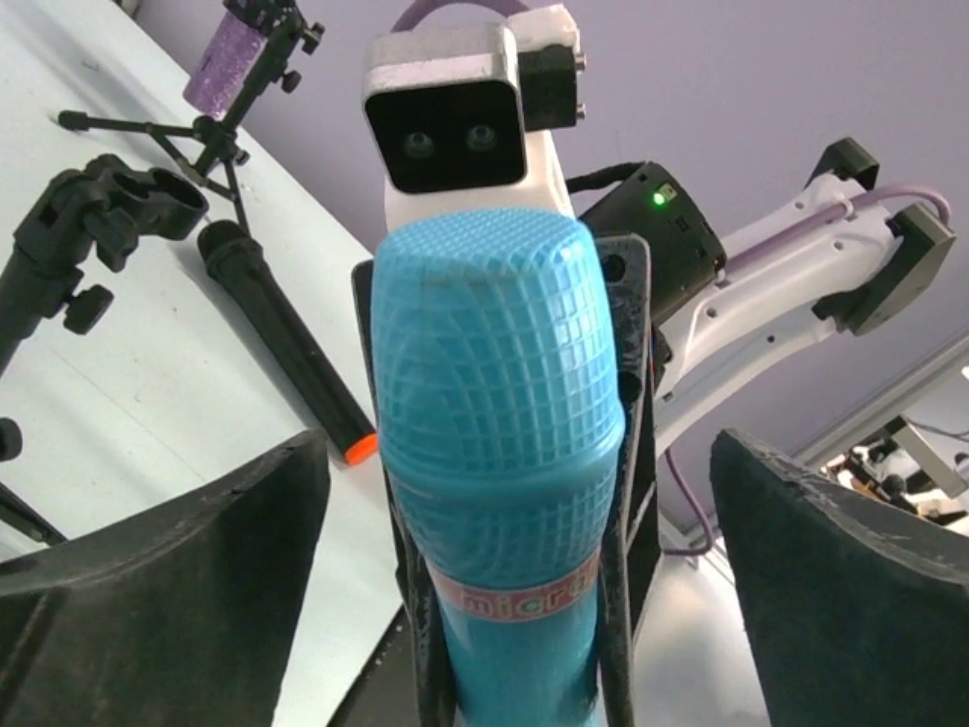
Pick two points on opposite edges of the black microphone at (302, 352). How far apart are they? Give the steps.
Actual size ≈ 24.0 cm
Endpoints: (210, 226), (375, 451)
Size in the image = sqrt((375 - 210)^2 + (451 - 226)^2) = 279 px
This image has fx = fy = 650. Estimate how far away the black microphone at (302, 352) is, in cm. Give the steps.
Depth = focal length * actual size / size in the image = 650 * 24.0 / 279 = 55.9 cm
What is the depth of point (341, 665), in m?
0.401
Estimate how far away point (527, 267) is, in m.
0.094
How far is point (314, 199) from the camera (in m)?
0.861
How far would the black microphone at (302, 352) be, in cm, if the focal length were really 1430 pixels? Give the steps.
Depth = focal length * actual size / size in the image = 1430 * 24.0 / 279 = 123.0 cm
